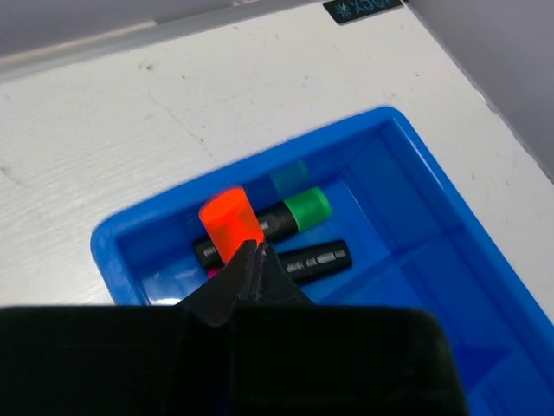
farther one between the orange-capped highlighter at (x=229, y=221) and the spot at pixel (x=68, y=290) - the spot at pixel (x=68, y=290)
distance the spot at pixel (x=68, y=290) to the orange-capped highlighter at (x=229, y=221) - 5.0 inches
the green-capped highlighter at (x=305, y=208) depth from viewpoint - 9.9 inches
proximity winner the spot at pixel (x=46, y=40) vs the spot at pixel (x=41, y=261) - the spot at pixel (x=41, y=261)
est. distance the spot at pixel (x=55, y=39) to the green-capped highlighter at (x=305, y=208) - 9.8 inches
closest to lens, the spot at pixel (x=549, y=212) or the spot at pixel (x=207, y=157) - the spot at pixel (x=207, y=157)
